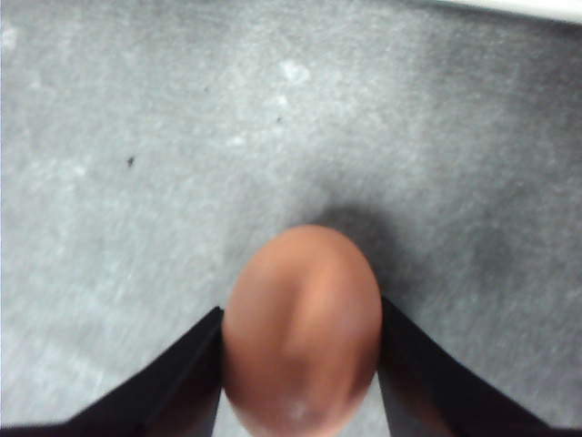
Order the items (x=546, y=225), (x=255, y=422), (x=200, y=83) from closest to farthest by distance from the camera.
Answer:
(x=255, y=422) < (x=546, y=225) < (x=200, y=83)

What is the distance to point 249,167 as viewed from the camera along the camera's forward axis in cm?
14.0

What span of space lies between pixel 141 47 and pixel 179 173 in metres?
0.050

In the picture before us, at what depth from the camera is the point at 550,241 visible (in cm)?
11.9

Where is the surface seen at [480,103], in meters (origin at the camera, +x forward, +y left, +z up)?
(0.125, -0.055, 0.034)

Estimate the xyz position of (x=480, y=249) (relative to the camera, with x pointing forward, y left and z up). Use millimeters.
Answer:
(123, -54, -10)

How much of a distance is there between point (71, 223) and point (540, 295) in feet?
0.526

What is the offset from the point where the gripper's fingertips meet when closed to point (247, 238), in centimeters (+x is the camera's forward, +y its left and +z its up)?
(1.6, 1.8, 2.3)

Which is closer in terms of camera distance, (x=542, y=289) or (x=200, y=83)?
(x=542, y=289)

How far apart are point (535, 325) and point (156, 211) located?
0.127 m

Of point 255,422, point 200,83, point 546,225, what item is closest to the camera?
point 255,422

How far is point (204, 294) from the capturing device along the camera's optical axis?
0.464ft

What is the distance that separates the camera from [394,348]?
9.4cm

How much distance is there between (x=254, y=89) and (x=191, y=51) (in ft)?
0.093

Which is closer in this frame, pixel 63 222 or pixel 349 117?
pixel 349 117

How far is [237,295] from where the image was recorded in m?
0.107

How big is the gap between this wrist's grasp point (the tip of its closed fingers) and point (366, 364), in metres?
0.030

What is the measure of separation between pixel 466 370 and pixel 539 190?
6.5cm

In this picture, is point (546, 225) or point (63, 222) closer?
point (546, 225)

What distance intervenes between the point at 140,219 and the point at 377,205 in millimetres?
84

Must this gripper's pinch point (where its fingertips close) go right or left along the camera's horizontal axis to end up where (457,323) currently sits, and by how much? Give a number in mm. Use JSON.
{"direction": "right", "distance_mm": 47}

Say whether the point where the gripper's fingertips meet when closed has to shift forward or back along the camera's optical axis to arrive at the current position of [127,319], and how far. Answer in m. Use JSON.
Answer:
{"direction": "forward", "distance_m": 0.024}

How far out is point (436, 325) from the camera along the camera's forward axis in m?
0.124

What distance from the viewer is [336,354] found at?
0.308 feet

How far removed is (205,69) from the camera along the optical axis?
0.479ft

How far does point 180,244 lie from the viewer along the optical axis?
0.144 metres

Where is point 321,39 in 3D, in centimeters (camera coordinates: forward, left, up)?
(13.7, -0.8, 5.9)
